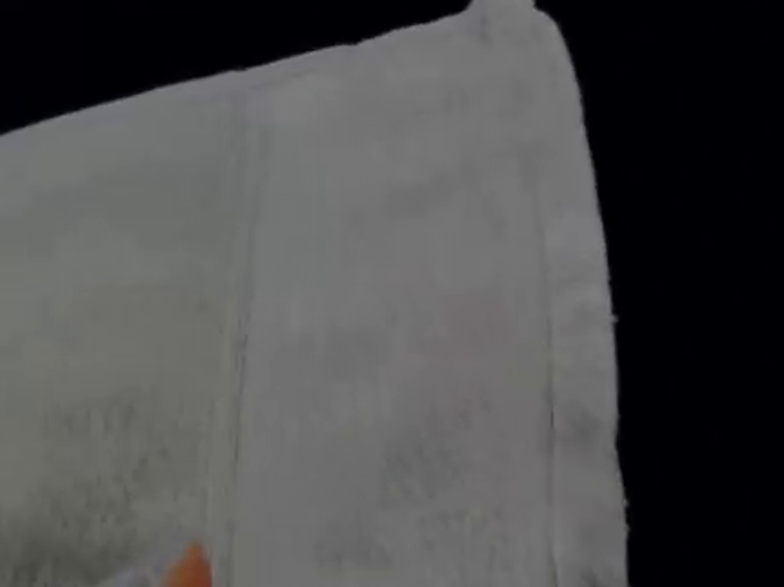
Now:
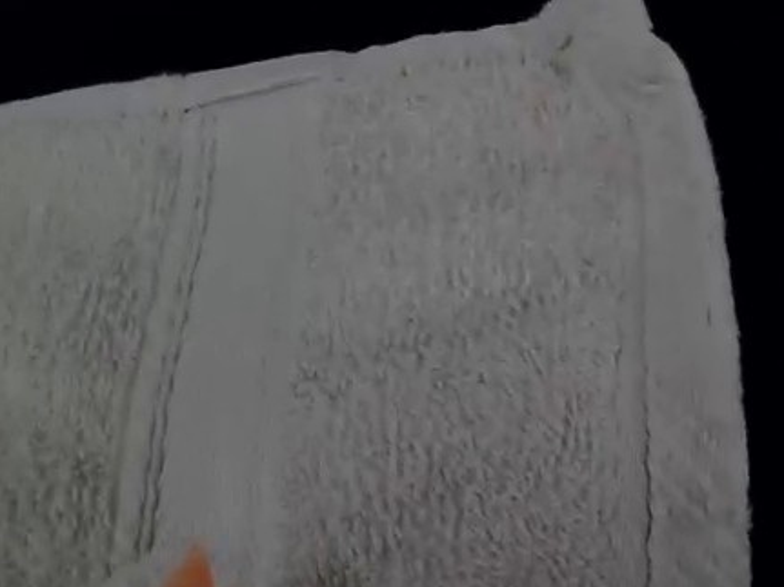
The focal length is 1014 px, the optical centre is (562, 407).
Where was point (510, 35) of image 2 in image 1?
[451, 23]
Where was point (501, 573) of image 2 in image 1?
[463, 319]
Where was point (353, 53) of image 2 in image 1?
[355, 45]
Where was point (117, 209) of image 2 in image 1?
[208, 155]
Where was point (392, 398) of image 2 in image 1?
[393, 235]
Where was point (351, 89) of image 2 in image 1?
[354, 68]
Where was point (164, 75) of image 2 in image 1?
[228, 72]
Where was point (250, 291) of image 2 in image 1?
[302, 190]
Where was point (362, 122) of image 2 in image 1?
[363, 86]
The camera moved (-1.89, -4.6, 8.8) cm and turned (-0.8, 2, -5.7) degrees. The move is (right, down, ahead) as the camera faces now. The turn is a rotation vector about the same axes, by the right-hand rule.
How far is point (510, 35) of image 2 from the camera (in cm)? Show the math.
Same point in image 1: (451, 23)
Lens distortion: too large to triangulate
Depth ≈ 16.5 cm
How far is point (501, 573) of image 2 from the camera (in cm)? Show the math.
Same point in image 1: (463, 319)
Lens distortion: small
Corrected for the turn = (463, 319) rotated by (0.8, -2, 5.7) degrees = (437, 293)
Disparity in y = 293 − 573 = -280 px
Pixels from centre = 293 − 407 = -114 px
Depth = (focal length × move down − pixels from centre × move ahead) ÷ disparity = (1014 × (-4.6) − (-114) × 8.8) ÷ (-280) = (-4664.4 − (-1003.2)) ÷ (-280) = -3661.2 ÷ (-280) = 13.1 cm
